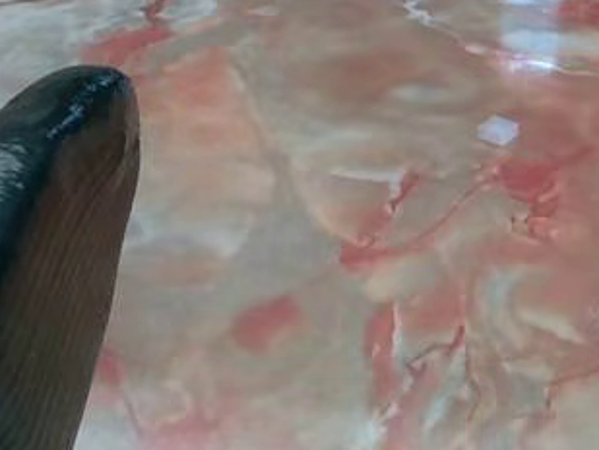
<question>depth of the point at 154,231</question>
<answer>31.7cm</answer>
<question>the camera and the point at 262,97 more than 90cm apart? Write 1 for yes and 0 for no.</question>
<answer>0</answer>
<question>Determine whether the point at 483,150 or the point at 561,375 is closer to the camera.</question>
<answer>the point at 561,375</answer>
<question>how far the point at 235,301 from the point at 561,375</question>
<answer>11.0cm</answer>
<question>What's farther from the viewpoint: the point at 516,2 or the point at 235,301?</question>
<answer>the point at 516,2</answer>
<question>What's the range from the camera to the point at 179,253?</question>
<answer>30.4cm</answer>
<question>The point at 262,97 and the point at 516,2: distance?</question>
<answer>18.8cm</answer>
